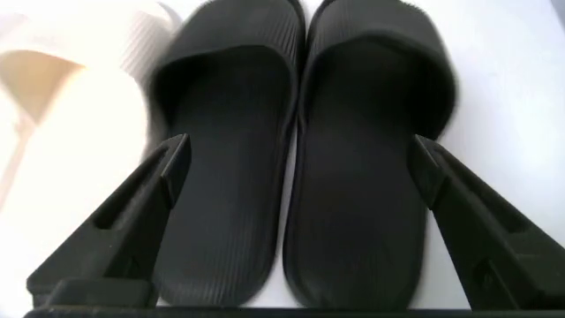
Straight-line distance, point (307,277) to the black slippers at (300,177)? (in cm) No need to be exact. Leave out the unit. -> 7
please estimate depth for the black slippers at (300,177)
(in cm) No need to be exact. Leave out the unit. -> 20
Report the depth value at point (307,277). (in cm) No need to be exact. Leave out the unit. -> 18
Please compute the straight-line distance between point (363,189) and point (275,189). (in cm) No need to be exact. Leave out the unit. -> 6
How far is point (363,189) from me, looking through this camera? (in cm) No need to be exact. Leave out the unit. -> 19
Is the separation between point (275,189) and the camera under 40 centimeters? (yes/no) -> yes
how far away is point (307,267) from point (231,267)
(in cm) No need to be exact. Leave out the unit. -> 5
